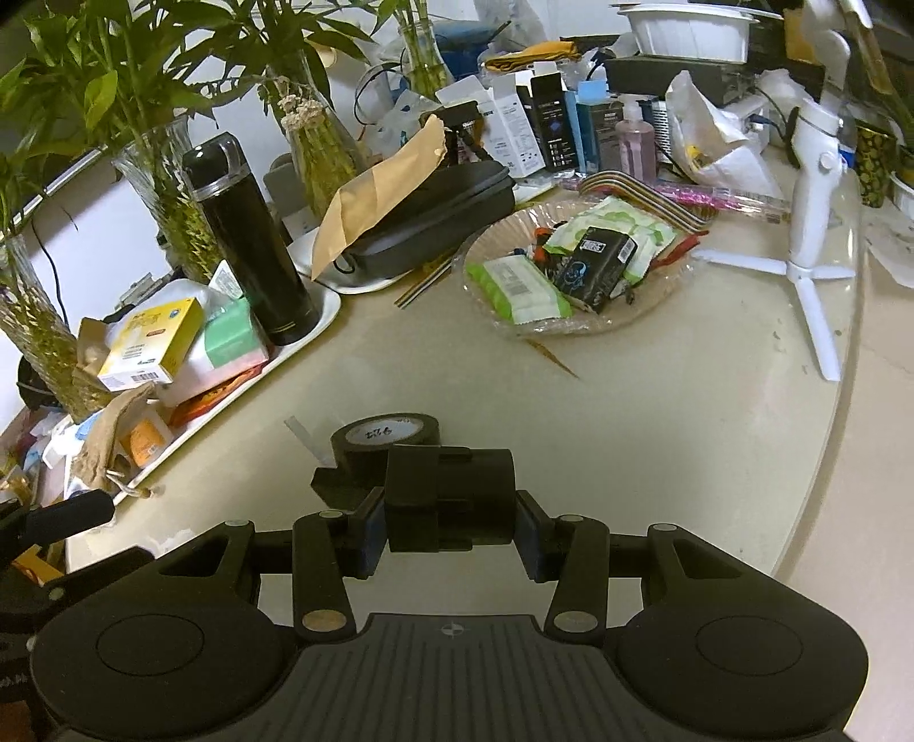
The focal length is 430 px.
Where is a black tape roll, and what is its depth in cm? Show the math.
Pixel: (360, 447)
Opposite edges: (337, 463), (439, 431)
Size in pixels = √((439 − 337)² + (463 − 431)²) = 107 px
Actual size ≈ 7.1 cm
Depth = focal length × actual size / size in pixels = 430 × 7.1 / 107 = 28.5 cm
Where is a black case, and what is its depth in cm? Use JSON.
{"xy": [461, 199], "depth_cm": 43.1}
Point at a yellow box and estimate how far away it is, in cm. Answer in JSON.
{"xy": [150, 349], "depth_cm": 35.1}
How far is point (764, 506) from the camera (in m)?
0.208
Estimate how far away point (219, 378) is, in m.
0.405
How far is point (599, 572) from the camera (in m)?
0.069
